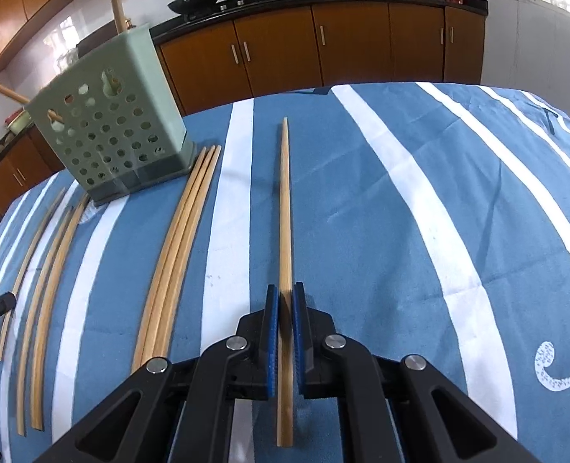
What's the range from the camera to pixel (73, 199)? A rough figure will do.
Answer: Approx. 25cm.
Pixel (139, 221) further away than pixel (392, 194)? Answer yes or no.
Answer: Yes.
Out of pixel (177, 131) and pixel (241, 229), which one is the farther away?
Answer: Pixel (177, 131).
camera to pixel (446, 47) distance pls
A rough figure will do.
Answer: Approx. 100cm.
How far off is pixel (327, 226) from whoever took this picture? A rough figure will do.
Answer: Approx. 16cm.
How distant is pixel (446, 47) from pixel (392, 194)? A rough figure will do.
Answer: Approx. 161cm.
